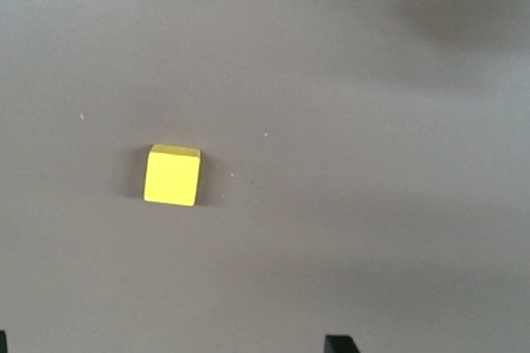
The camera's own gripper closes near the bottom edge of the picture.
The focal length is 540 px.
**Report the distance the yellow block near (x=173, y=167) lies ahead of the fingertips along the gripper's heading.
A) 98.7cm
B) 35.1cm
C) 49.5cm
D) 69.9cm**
B

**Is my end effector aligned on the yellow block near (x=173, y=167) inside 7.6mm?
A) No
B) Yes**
A

